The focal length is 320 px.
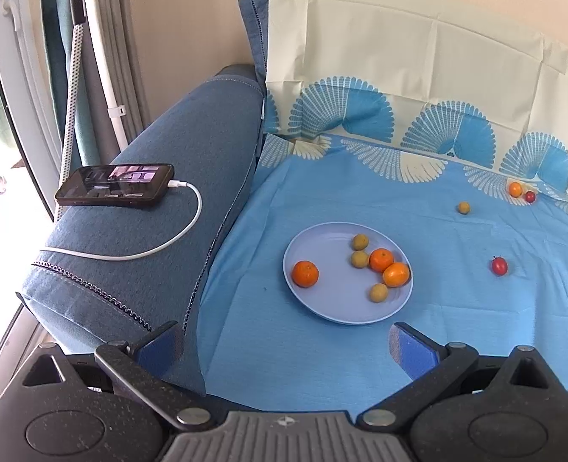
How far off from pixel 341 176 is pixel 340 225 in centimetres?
17.7

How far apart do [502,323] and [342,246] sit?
29.3 cm

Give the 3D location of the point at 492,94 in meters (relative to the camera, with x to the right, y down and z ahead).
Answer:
(0.512, -0.348, 0.606)

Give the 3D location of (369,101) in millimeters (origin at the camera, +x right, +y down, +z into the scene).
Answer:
(195, -303, 672)

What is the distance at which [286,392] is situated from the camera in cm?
33.4

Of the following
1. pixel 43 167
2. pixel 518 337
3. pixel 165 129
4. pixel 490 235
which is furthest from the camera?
pixel 43 167

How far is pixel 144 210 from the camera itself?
0.335 metres

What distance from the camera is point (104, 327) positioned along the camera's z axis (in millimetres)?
242

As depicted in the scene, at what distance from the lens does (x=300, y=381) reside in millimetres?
345

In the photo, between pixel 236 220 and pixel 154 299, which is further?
pixel 236 220

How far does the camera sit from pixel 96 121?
727 millimetres

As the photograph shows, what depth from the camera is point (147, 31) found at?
791 mm

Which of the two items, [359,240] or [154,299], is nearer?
[154,299]

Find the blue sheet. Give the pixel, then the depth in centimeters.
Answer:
(488, 313), 40.6 centimeters

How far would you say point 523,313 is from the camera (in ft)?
1.293

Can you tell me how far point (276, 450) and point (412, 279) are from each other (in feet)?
1.403

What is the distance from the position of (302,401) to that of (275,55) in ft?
2.249

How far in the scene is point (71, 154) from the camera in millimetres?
621
